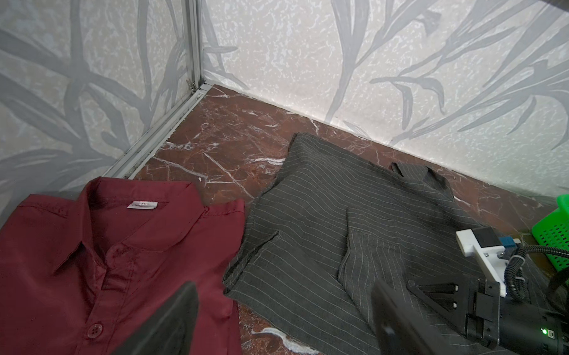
true distance the point at (494, 115) to the point at (208, 154) (millimeters)	694
true distance the point at (37, 79) to the point at (427, 166) (millimeters)	738
true distance the point at (491, 142) to the point at (174, 323) (millimeters)	795
depth of the point at (491, 142) (millimeters)	572
camera range to the point at (208, 154) (millimeters)	425
depth at the point at (494, 115) (millimeters)	523
